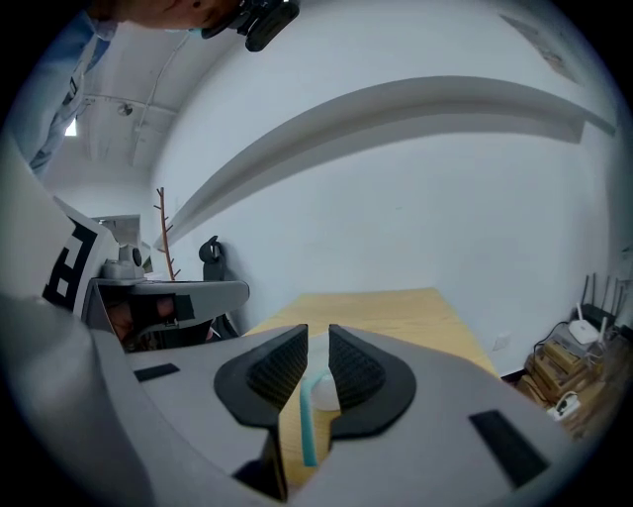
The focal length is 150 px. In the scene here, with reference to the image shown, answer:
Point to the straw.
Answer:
(307, 421)

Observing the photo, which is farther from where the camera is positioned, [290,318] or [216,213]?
[216,213]

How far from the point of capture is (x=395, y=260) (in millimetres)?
558

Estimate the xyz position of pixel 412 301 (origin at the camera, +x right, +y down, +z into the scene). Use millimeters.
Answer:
(331, 175, 457)

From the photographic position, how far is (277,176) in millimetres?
731

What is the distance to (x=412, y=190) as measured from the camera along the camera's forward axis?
1.618 feet

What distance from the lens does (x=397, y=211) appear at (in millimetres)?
530

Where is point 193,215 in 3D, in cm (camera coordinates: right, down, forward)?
(-121.8, -35.3, 118.8)

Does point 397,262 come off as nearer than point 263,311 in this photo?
Yes

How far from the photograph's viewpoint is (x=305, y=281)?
0.748 metres

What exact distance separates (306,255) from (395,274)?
16.18 inches

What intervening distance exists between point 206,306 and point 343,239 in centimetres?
57.7

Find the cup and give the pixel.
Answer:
(323, 391)

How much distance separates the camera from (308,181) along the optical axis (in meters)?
0.664

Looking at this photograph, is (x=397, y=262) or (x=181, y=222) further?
(x=181, y=222)

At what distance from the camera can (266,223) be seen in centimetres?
80.0

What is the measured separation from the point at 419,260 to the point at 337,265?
34.3cm

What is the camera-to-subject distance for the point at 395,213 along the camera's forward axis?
21.04 inches

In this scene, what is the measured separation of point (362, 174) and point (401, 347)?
2.082ft
